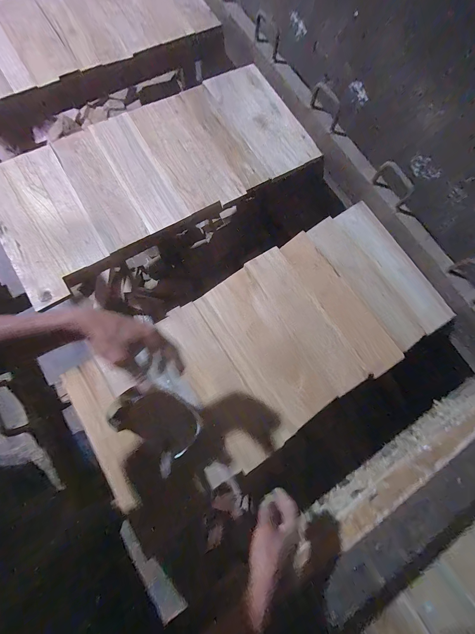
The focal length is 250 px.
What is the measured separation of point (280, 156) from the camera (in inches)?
31.65

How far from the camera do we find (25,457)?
19.56 inches

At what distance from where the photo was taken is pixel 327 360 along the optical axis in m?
0.64

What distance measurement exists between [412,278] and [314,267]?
0.896 feet

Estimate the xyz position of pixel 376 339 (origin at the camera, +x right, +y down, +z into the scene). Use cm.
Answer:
(36.8, 5.9, 66.4)

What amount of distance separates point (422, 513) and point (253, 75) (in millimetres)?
1272

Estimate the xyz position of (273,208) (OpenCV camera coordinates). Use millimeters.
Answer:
(169, -512, 1192)

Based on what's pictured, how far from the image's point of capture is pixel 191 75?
4.052 ft

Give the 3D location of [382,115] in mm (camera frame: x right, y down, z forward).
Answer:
(424, -590, 736)

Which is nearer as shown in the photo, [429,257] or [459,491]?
[459,491]

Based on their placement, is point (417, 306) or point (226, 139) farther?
point (226, 139)

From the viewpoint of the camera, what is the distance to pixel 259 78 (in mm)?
812

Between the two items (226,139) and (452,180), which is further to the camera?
(226,139)

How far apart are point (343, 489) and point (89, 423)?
2.172 ft

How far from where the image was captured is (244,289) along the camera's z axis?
664mm

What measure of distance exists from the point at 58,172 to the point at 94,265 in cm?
30.8

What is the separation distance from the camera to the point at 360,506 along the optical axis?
585 millimetres

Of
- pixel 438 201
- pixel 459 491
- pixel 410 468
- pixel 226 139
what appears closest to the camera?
pixel 459 491

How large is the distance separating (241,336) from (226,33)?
1138 millimetres

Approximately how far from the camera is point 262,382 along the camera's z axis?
628 millimetres

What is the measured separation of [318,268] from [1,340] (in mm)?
673

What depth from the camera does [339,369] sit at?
63.1cm

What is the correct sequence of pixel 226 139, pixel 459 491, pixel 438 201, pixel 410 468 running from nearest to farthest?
1. pixel 459 491
2. pixel 410 468
3. pixel 438 201
4. pixel 226 139
